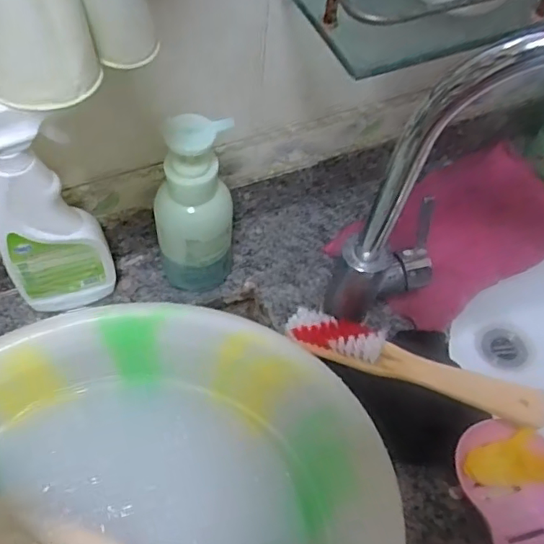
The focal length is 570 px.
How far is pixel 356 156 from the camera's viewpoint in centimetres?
68.1

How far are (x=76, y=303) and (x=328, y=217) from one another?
310 mm

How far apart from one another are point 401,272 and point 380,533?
23.9 centimetres

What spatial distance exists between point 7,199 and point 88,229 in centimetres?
9.0

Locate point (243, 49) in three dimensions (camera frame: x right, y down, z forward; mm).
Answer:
(-27, -186, 499)

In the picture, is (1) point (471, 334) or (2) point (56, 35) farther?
(1) point (471, 334)

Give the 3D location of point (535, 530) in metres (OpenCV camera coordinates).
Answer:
(0.222, 0.223, 0.498)

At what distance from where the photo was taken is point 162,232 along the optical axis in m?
0.557

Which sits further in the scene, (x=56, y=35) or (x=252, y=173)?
(x=252, y=173)

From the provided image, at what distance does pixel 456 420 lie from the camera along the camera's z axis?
520 mm

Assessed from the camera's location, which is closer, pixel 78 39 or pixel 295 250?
pixel 78 39

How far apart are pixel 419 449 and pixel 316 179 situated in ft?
1.058

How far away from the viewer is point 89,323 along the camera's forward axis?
1.842 feet

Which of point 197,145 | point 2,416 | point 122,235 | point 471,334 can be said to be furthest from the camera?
point 471,334

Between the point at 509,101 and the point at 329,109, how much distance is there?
0.249 m

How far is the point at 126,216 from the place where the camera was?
59.1cm

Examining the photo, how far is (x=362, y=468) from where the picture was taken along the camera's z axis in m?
0.459

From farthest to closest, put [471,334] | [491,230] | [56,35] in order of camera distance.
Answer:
1. [471,334]
2. [491,230]
3. [56,35]

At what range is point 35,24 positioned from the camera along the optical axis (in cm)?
26.5

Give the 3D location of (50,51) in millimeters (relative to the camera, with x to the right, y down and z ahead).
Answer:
(-109, -106, 274)

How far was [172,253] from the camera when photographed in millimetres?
560

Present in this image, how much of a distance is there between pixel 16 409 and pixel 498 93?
63.8 centimetres

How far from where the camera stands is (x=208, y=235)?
541 millimetres
